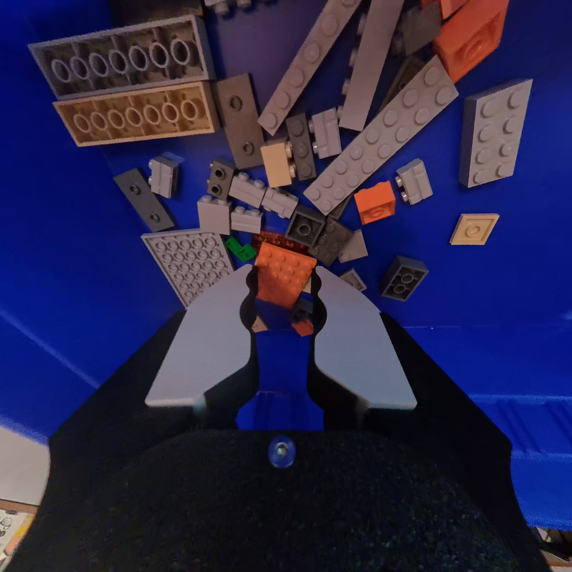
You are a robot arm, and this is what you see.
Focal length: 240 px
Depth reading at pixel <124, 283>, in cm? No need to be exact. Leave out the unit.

13

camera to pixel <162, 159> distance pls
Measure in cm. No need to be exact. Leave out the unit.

11

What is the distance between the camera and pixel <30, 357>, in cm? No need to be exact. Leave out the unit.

9

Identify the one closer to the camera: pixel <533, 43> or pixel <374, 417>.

pixel <374, 417>

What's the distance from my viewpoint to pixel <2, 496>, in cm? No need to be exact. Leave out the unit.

71

